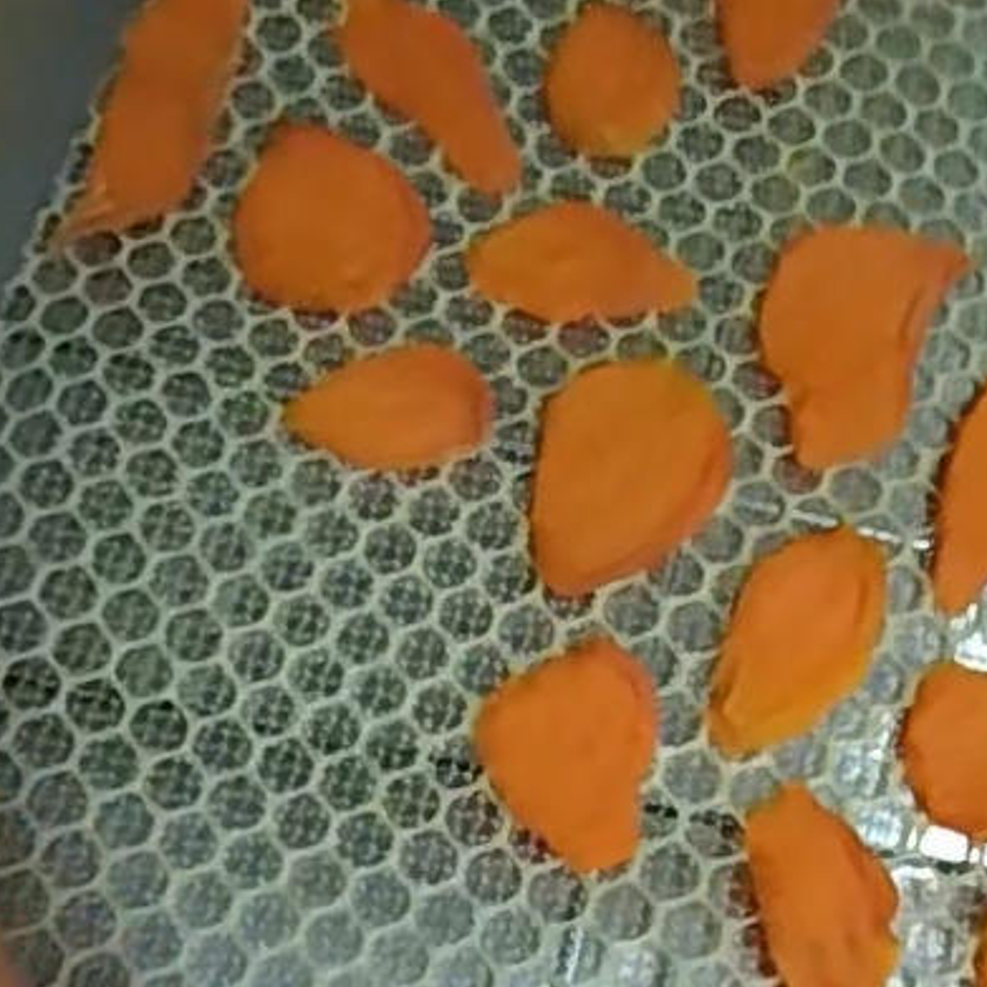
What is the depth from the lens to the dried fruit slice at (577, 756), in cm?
50.8
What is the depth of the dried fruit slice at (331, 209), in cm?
58.3
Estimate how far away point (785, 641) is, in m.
0.52
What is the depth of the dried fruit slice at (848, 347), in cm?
56.6
